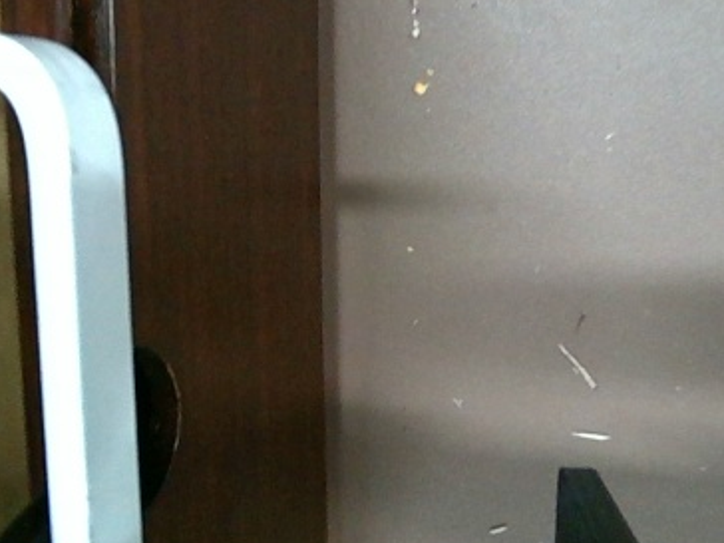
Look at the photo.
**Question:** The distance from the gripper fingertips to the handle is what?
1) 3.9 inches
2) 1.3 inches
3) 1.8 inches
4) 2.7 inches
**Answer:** 1

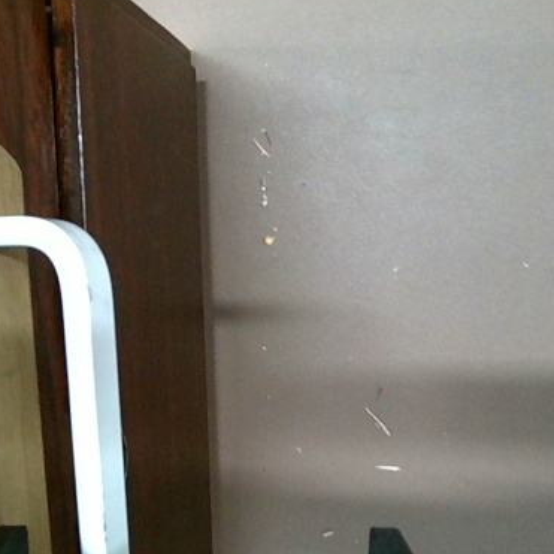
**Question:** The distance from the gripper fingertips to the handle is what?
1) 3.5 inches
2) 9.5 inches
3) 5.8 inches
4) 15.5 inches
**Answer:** 1

